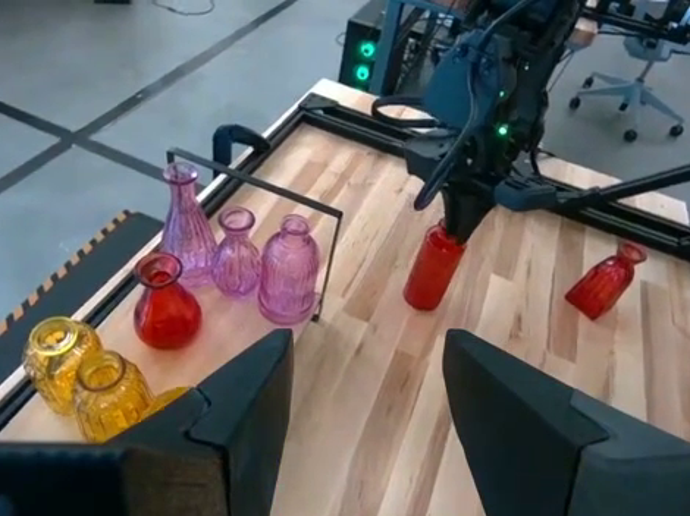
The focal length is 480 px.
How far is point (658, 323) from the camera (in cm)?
68.5
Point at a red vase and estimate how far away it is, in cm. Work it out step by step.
Pixel: (595, 293)
Edge pixels: (579, 309), (640, 248)
Apparent size = sqrt((640 - 579)**2 + (309 - 248)**2) = 86 px
Real size ~ 11.4 cm
Depth = focal length * real size / apparent size = 480 * 11.4 / 86 = 63.6 cm
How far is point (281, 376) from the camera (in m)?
0.089
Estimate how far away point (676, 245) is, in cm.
78.8
